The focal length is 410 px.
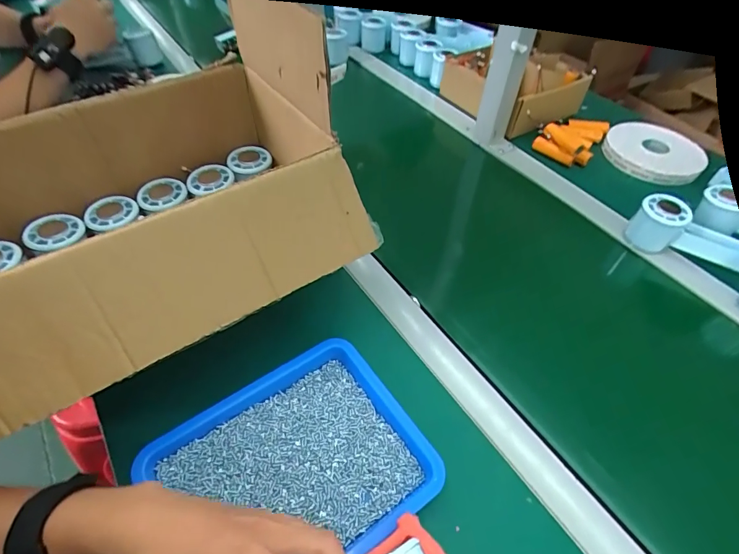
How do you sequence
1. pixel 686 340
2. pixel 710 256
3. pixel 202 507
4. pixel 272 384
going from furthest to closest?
pixel 686 340 > pixel 710 256 > pixel 272 384 > pixel 202 507

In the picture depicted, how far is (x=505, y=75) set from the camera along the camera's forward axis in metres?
0.627

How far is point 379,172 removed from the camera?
697mm

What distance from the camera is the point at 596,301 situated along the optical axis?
25.23 inches

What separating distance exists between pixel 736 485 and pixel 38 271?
79.5 cm

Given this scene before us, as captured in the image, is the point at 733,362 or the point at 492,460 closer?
the point at 492,460

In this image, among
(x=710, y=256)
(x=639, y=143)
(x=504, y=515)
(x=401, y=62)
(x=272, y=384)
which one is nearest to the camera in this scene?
(x=504, y=515)

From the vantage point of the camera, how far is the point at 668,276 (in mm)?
552

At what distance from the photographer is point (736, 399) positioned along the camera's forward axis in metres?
0.550

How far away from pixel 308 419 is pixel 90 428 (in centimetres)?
46.3

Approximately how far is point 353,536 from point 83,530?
0.188 m

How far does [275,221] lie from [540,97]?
0.563 m

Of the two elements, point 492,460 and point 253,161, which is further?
point 253,161

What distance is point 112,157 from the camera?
1.584 ft

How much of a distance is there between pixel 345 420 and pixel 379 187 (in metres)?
0.444

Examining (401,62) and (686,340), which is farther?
(401,62)

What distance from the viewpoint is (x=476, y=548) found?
1.099 ft

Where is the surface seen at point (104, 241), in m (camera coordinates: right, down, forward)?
(-0.200, -0.027, 0.309)

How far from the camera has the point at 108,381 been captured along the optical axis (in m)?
0.303

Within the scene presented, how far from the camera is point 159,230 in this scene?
32.2 cm

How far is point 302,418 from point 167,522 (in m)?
0.147

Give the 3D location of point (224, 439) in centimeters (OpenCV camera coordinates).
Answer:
(-13.0, 14.6, 36.9)

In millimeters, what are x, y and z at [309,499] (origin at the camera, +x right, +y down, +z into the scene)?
(-51, 188, 345)
